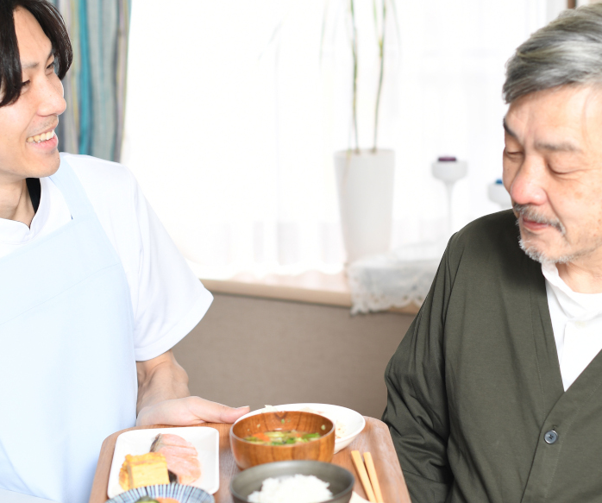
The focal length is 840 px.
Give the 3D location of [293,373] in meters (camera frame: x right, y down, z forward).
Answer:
(-0.03, 0.53, 3.62)

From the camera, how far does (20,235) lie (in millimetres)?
1554

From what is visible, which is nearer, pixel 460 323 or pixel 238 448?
pixel 238 448

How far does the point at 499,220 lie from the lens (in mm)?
1679

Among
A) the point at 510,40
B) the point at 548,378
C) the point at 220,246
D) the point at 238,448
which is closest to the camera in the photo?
the point at 238,448

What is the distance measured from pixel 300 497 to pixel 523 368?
0.59 meters

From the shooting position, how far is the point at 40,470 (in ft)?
4.89

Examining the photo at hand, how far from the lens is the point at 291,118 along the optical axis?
353 cm

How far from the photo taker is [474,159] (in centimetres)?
331

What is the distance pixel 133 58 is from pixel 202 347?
4.34ft

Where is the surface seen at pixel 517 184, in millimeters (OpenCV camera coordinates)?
(346, -107, 1354)

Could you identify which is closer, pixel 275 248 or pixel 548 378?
pixel 548 378

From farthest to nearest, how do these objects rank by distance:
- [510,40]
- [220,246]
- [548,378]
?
[220,246] → [510,40] → [548,378]

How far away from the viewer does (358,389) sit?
3.49 metres

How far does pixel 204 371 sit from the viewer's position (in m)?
3.79

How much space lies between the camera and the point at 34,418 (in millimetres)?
1491

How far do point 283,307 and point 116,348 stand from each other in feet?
6.52

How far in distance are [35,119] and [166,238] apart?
17.2 inches

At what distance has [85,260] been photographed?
63.9 inches

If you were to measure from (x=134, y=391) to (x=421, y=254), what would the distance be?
180 cm

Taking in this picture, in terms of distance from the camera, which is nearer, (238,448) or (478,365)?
(238,448)

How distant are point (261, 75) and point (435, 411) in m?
2.22

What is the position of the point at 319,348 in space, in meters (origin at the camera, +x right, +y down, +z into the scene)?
(0.08, 0.41, 3.56)
